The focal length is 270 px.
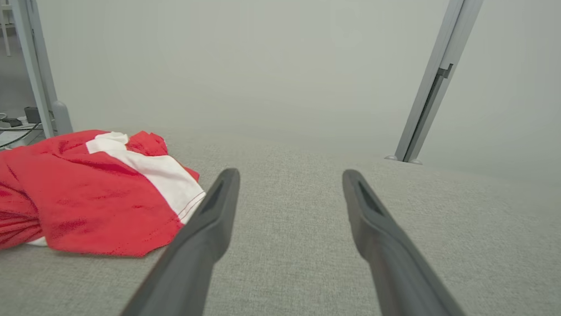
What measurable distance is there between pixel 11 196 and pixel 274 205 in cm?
22.3

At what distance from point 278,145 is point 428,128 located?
1.528ft

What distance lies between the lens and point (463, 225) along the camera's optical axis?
29.6 cm

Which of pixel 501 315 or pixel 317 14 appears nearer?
pixel 501 315

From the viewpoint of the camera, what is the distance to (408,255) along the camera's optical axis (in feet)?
0.215

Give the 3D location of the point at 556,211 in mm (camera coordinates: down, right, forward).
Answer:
(77, 398, 349)

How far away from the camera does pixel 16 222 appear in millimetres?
219

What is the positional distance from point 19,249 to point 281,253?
0.216 meters

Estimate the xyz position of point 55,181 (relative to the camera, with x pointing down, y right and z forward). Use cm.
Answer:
(2.0, -18.9, 23.6)

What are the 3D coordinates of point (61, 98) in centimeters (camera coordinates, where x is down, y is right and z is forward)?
(-17.0, -61.8, 79.0)

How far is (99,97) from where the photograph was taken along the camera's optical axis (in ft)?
2.538

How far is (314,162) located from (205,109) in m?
0.455

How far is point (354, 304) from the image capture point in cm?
20.4

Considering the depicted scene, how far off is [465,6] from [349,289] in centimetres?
65.9

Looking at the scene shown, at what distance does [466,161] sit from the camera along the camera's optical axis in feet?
2.357

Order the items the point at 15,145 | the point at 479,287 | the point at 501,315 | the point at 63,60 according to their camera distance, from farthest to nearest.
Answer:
the point at 15,145 → the point at 63,60 → the point at 479,287 → the point at 501,315

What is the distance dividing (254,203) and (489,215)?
11.52 inches

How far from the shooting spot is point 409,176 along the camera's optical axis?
39.6 cm

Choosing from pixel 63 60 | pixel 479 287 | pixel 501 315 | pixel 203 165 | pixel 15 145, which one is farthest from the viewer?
pixel 15 145

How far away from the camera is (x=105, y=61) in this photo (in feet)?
2.372

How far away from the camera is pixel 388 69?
63.7 cm

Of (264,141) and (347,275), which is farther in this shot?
(264,141)

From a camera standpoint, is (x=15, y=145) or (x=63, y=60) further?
(x=15, y=145)
